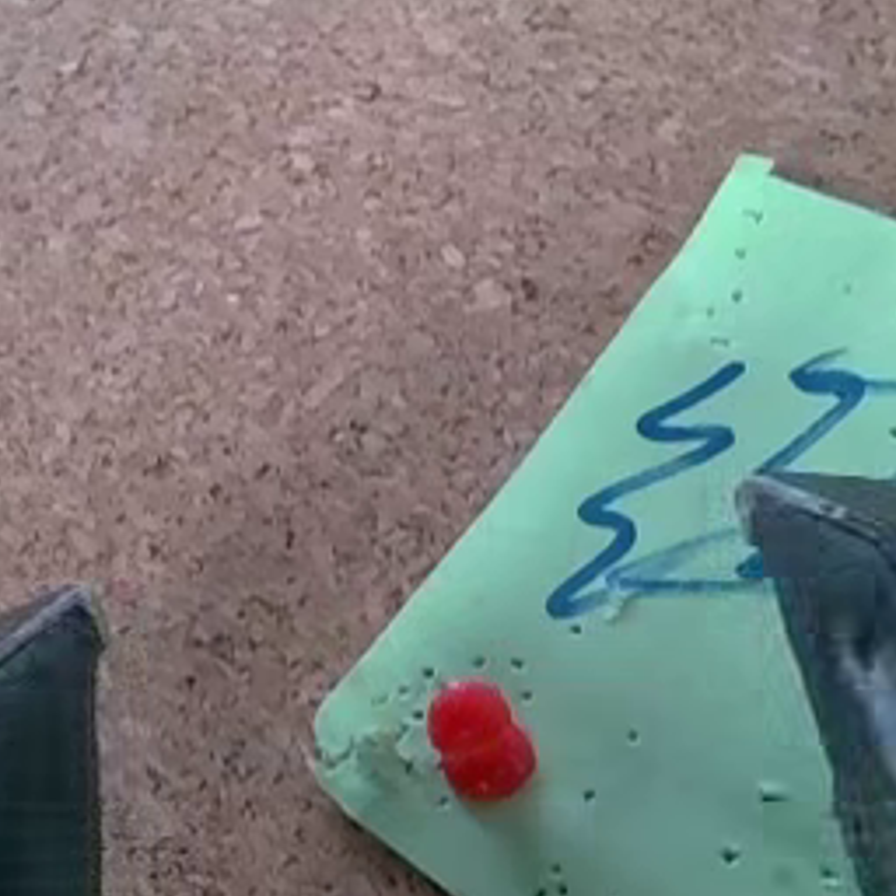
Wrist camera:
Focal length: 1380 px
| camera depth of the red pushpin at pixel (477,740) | 11.4 cm |
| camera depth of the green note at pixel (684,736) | 11.7 cm |
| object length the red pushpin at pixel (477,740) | 1.2 cm |
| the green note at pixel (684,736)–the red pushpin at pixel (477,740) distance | 1.8 cm |
